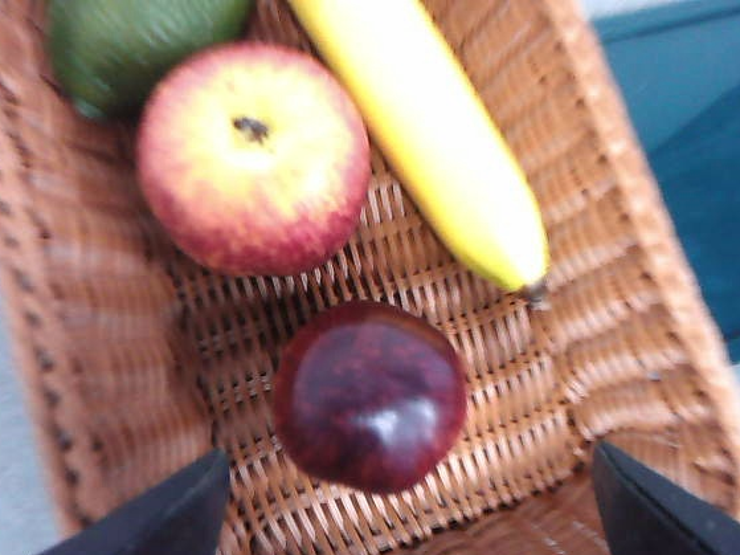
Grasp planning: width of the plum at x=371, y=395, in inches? Probably around 2.3 in.
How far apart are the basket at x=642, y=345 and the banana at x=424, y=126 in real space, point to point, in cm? Straight line: 10.4 cm.
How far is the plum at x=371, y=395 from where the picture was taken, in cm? Its depth is about 16.7 cm.
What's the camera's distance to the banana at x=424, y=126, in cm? 20.2 cm from the camera.
